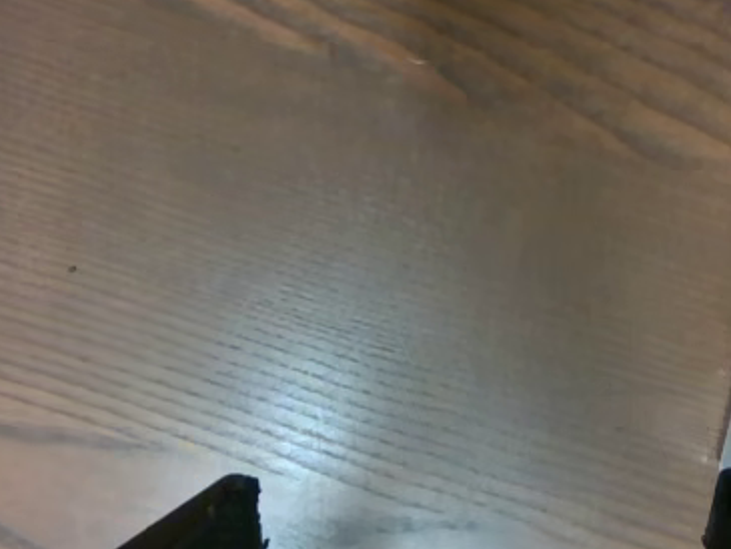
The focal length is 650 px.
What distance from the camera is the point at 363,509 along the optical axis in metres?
0.302

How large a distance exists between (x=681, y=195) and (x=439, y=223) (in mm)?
107

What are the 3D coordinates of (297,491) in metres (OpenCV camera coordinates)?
(-0.029, 0.098, 0.303)

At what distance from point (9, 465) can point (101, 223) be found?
4.57 inches

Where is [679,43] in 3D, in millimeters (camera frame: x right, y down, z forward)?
(133, -98, 257)

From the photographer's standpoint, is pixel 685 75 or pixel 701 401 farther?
pixel 701 401

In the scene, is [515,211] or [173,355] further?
[173,355]

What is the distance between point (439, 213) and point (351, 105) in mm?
57

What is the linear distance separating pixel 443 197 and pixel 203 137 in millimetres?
101

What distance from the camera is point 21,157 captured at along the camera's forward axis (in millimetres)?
287

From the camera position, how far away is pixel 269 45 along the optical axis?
0.892 feet

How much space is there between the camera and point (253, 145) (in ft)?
0.915

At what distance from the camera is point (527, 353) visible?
0.933ft

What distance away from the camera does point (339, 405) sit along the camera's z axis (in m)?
0.295

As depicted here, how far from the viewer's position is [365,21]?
267 mm

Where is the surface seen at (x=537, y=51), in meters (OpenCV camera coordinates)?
(0.072, -0.093, 0.263)

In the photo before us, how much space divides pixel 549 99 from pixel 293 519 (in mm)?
219

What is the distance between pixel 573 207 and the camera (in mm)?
272

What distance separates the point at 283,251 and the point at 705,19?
0.671ft

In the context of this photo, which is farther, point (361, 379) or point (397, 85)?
point (361, 379)

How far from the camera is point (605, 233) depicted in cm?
27.3
